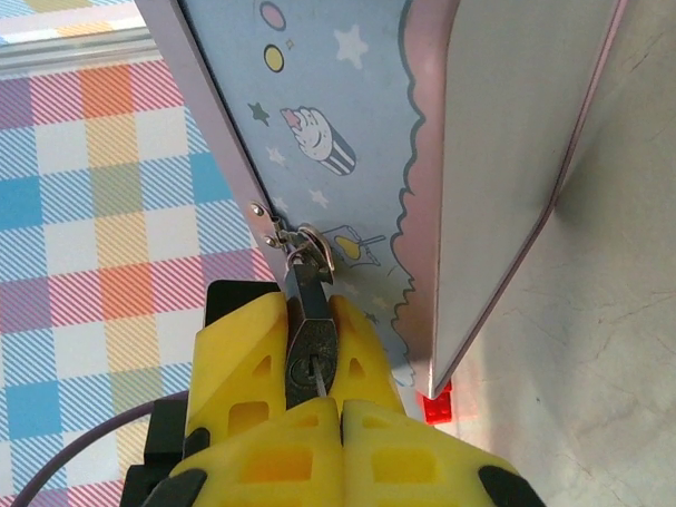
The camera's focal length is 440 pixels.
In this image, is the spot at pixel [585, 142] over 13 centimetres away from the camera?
Yes
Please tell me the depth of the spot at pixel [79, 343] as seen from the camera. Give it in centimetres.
71.9 centimetres
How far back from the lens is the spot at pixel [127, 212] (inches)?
28.9 inches
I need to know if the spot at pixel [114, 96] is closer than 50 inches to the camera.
Yes
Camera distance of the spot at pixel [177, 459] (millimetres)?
155 millimetres
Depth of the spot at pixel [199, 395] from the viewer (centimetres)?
10.8 centimetres
